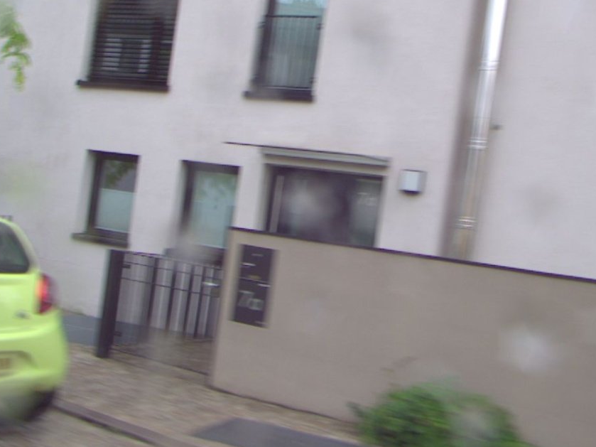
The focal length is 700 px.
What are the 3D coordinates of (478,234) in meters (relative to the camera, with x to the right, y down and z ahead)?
(2.29, 0.13, 8.71)

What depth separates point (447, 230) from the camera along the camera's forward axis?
29.4ft

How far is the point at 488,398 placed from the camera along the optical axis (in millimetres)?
5267

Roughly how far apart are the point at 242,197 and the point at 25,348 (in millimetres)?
5205

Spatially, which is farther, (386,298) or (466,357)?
(386,298)

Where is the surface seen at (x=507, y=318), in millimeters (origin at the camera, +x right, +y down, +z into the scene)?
(1623, 704, 5278)

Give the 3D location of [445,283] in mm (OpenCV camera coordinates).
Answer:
(1191, 463, 5573)

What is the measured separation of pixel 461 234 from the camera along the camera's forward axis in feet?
28.2

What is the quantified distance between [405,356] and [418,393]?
0.48 m

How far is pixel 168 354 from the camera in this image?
765 cm

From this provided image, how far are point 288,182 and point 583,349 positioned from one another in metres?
5.33

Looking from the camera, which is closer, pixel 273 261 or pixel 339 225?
pixel 273 261

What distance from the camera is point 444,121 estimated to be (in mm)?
8528

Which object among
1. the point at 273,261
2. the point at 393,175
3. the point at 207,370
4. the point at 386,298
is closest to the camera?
the point at 386,298

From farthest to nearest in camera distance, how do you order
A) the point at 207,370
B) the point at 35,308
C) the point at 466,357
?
the point at 207,370 > the point at 466,357 > the point at 35,308

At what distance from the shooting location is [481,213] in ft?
28.7

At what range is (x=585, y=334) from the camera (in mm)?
4953

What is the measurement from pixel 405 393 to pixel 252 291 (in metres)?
1.76

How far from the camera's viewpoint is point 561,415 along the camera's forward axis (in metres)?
5.00

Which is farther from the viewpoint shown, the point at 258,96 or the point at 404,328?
the point at 258,96

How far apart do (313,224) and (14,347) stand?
5.21 m

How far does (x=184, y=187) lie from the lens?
10.3m

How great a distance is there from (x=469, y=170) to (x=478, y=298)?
3.55 meters
